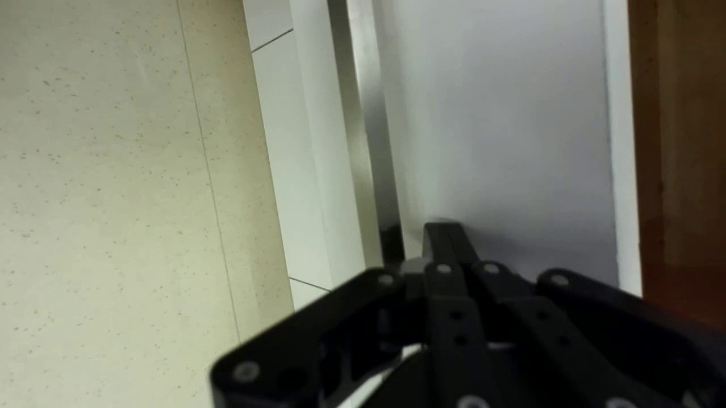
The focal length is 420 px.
Prompt: Tell me the distance between point (387,324) and point (18,51). (Unit: centimetres)
Response: 86.1 centimeters.

Prompt: Estimate the real-world distance between point (12,250) and point (51,336). (Unit: centimetres)
Response: 16.2 centimeters.

Prompt: Okay, point (247,366) versus point (12,250): which one's closer to the camera?
Response: Point (247,366).

Prompt: Find the distance between point (205,66) and point (247,366). (Unit: centimetres)
Response: 90.7 centimeters.

Prompt: How far is point (18,51) from where the picture was taken? (Unit: centimetres)
Response: 69.3 centimeters.

